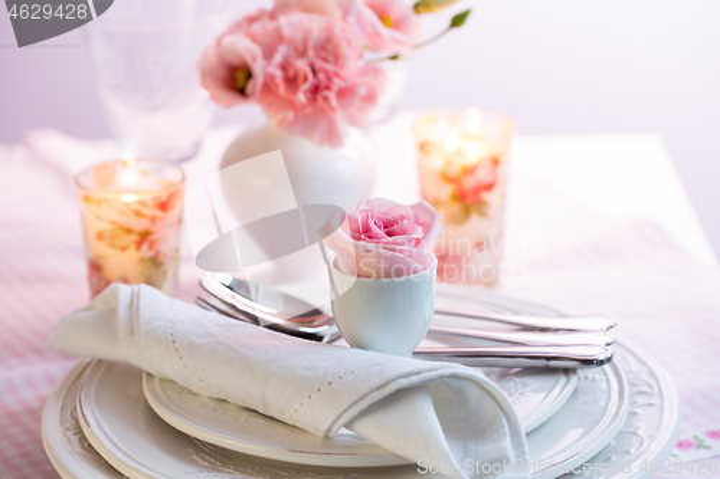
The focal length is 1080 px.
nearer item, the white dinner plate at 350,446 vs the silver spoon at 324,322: white dinner plate
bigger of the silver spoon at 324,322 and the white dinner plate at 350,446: silver spoon
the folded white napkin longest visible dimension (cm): 20.7
